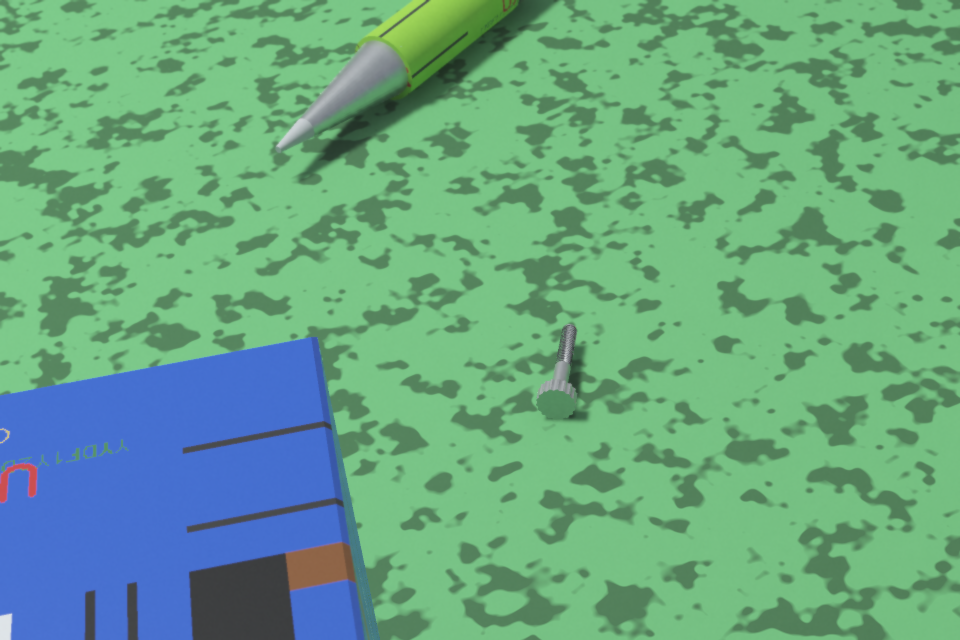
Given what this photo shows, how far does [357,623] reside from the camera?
195mm

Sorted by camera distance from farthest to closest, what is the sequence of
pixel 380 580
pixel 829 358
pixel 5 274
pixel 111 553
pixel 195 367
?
1. pixel 5 274
2. pixel 829 358
3. pixel 380 580
4. pixel 195 367
5. pixel 111 553

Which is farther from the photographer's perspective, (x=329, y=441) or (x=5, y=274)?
(x=5, y=274)

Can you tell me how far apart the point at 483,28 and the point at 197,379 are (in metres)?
0.218

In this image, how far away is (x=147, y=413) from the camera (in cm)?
22.7

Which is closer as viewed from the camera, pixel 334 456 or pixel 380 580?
pixel 334 456

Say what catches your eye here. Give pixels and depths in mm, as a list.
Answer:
- bolt [558, 388]: 320 mm

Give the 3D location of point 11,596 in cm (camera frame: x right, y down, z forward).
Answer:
(-5.3, 3.1, 20.3)

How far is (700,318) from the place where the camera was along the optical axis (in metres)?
0.343

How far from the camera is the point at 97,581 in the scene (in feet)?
0.668

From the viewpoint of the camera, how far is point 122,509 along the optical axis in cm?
21.3

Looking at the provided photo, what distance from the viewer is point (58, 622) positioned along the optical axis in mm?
199

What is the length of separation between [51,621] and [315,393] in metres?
0.045

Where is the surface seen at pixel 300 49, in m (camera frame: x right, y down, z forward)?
(-0.044, -0.067, 0.444)

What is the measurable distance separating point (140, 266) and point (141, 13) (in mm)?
116

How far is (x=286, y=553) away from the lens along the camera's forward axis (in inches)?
8.03

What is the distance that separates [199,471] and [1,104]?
0.247m

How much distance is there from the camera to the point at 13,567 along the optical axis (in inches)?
8.15
